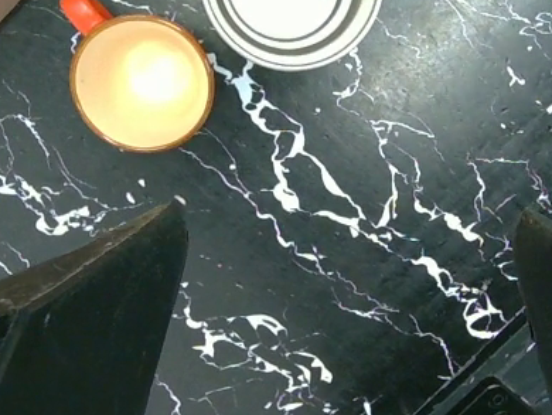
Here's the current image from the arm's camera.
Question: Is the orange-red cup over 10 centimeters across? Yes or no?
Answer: no

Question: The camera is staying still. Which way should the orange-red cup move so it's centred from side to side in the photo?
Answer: right

